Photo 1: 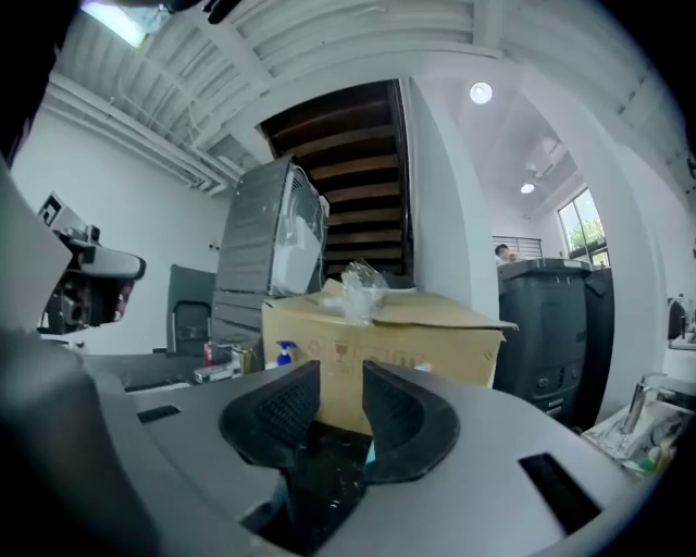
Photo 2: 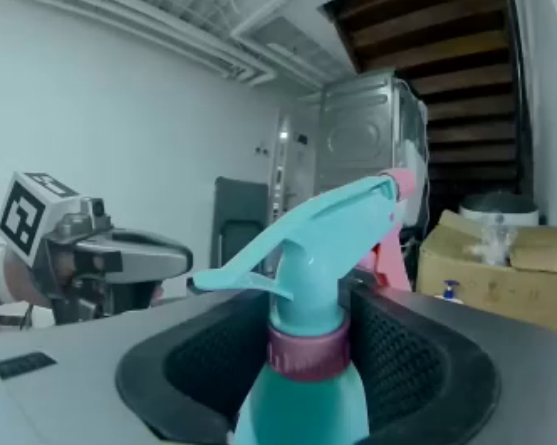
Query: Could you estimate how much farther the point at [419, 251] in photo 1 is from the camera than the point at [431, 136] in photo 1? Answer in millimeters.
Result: 1038 mm
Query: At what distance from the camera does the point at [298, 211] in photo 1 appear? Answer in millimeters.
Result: 937 mm
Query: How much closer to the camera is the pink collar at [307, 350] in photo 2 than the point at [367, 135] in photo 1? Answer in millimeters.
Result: 1122 mm
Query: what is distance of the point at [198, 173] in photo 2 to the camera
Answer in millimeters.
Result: 2486 mm
